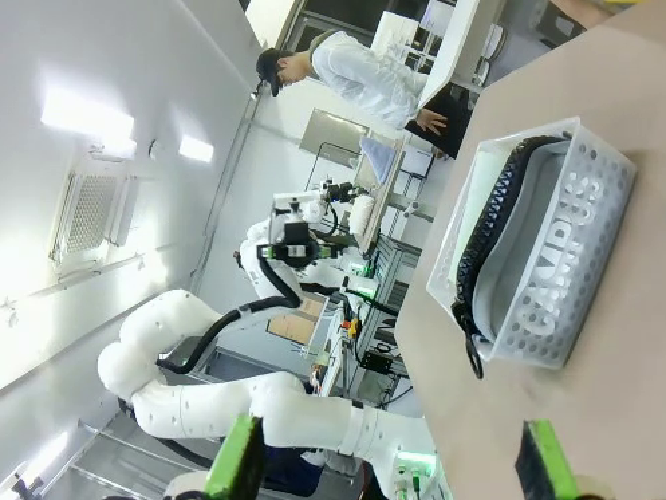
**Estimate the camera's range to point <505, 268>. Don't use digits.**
thirty-nine centimetres

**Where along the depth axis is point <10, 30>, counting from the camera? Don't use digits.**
one hundred fifty-five centimetres

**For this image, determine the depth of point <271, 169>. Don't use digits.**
five hundred thirty centimetres

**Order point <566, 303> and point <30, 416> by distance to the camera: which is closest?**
point <566, 303>

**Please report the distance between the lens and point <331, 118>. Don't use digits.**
five hundred thirteen centimetres

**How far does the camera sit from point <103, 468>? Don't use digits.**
three hundred nineteen centimetres

